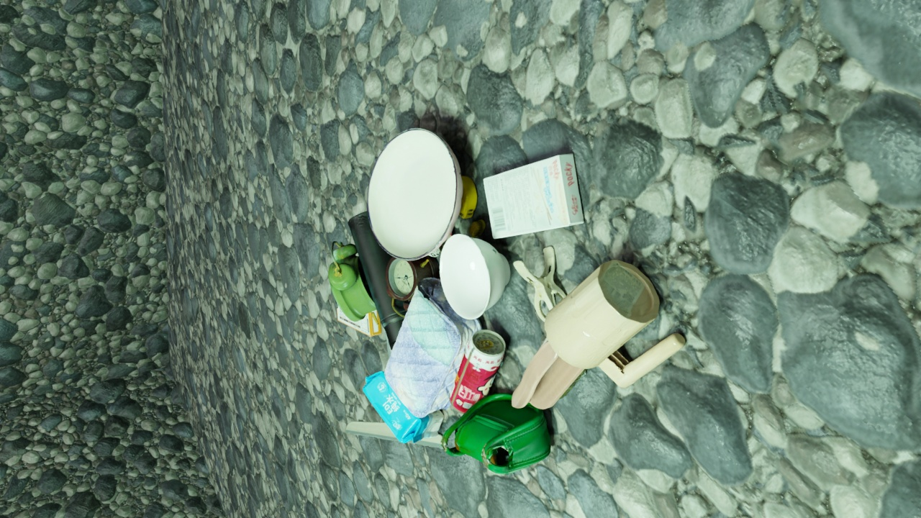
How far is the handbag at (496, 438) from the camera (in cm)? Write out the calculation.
Opposite edges: (442, 437), (551, 437)
Physical span parallel to the image plane ≈ 14.8 cm
Apparent span = 551 - 442 = 109 px
Focal length ≈ 660 px
Distance = focal length · physical span / apparent span = 660 · 14.8 / 109 = 89.6 cm
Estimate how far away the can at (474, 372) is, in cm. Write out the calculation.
Opposite edges: (495, 331), (460, 413)
Physical span parallel to the image plane ≈ 12.9 cm
Apparent span = √((495 - 460)² + (413 - 331)²) = 89 px
Distance = focal length · physical span / apparent span = 660 · 12.9 / 89 = 95.7 cm
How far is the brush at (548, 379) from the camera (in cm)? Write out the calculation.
Opposite edges: (554, 350), (512, 406)
Physical span parallel to the image plane ≈ 8.7 cm
Apparent span = √((554 - 512)² + (406 - 350)²) = 70 px
Distance = focal length · physical span / apparent span = 660 · 8.7 / 70 = 82.0 cm
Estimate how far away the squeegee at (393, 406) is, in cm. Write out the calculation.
Opposite edges: (346, 426), (441, 442)
Physical span parallel to the image plane ≈ 17.9 cm
Apparent span = √((441 - 346)² + (442 - 426)²) = 96 px
Distance = focal length · physical span / apparent span = 660 · 17.9 / 96 = 123.1 cm
